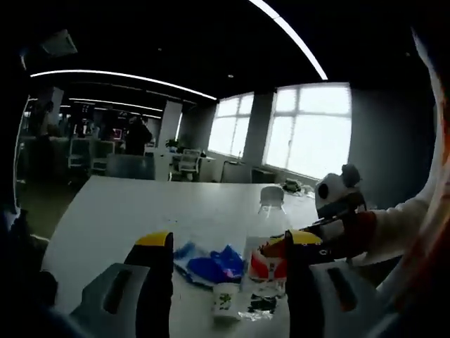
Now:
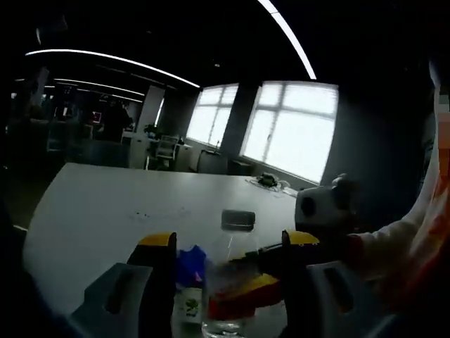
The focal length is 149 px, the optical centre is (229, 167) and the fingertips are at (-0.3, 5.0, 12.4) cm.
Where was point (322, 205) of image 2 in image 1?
[333, 185]
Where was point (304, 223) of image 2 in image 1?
[323, 206]
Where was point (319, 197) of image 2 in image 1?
[331, 181]
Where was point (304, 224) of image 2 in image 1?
[323, 207]
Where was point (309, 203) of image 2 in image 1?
[323, 187]
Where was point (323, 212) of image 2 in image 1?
[334, 191]
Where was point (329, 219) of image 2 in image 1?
[340, 196]
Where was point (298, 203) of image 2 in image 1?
[316, 192]
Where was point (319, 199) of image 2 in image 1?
[331, 182]
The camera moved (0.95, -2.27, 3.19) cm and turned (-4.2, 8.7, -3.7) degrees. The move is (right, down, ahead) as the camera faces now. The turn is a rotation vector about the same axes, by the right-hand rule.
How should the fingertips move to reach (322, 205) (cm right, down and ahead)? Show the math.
Match in image 1: (333, 185)
Lens distortion: significant, but it mostly cancels in the depth
Without the rotation = (333, 185) rotated by (4.2, -8.7, 3.7) degrees = (301, 178)
Parallax in y = 178 - 205 = -27 px
Pixels from centre = 178 - 167 = 11 px
Depth = (focal length * move down - pixels from centre * move ahead) / parallax = (149 * (-2.27) - 11 * 3.19) / (-27) = (-338.23 - 35.09) / (-27) = -373.32 / (-27) = 13.8 cm
Right of the camera ~ 10.3 cm
Down from the camera ~ 4.2 cm
From the fingertips = (right, down, depth) - fingertips = (10.3, 4.2, 13.8) - (-0.3, 5.0, 12.4) = (10.6, -0.8, 1.4) cm
Would closing now pinch that exact spot? no
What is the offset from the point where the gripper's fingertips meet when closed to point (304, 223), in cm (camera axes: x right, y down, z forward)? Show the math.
Match in image 1: (323, 206)
Lens distortion: significant, but it mostly cancels in the depth
Without the rotation = (323, 206) rotated by (4.2, -8.7, 3.7) degrees = (291, 197)
Parallax in y = 197 - 223 = -26 px
Pixels from centre = 197 - 167 = 30 px
Depth = (focal length * move down - pixels from centre * move ahead) / parallax = (149 * (-2.27) - 30 * 3.19) / (-26) = (-338.23 - 95.7) / (-26) = -433.93 / (-26) = 16.7 cm
Right of the camera ~ 9.9 cm
Down from the camera ~ 7.3 cm
From the fingertips = (right, down, depth) - fingertips = (9.9, 7.3, 16.7) - (-0.3, 5.0, 12.4) = (10.2, 2.3, 4.3) cm
Would closing now pinch that exact spot? no
